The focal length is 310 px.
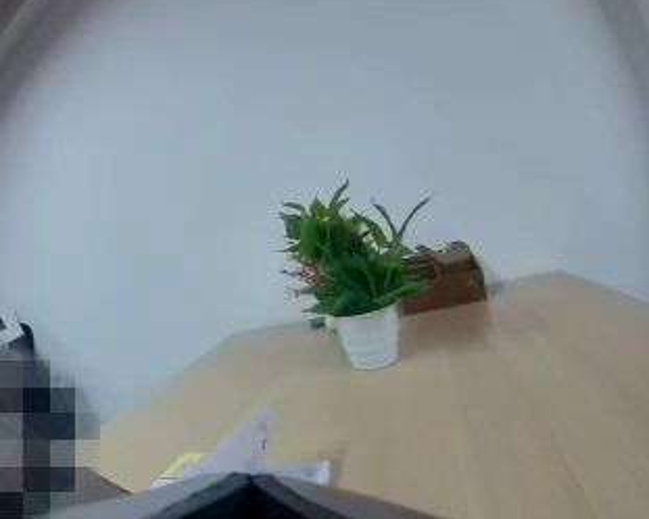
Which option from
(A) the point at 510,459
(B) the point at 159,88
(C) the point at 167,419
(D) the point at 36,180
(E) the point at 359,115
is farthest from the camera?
(D) the point at 36,180

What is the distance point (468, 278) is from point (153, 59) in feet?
4.187

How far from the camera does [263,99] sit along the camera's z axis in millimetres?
959

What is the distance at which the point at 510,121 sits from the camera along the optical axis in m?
0.837

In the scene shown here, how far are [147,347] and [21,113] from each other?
149.5 cm

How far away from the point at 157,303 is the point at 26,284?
1.077 metres

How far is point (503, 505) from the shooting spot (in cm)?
18.5

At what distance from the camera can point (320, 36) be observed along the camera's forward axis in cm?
90.6

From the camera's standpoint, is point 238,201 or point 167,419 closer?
point 167,419

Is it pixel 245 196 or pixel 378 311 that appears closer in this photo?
pixel 378 311

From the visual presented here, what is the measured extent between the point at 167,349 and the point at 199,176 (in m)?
0.700

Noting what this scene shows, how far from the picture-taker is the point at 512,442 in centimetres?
25.3

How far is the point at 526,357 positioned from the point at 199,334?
1.032 metres

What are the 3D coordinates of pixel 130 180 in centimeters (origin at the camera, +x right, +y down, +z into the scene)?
(-73.8, -34.1, 109.0)

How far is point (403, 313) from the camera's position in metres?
0.763

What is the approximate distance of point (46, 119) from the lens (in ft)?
3.799

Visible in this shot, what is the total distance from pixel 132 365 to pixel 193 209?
0.794 meters

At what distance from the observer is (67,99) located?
1119 millimetres

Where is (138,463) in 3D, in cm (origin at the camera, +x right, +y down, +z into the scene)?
(-24.4, 27.4, 31.6)

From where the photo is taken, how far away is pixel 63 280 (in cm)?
124.0

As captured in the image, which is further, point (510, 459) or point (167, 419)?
point (167, 419)

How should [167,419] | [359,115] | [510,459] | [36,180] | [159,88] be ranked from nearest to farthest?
[510,459], [167,419], [359,115], [159,88], [36,180]

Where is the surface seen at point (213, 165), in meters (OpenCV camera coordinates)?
(-0.358, -0.325, 1.015)
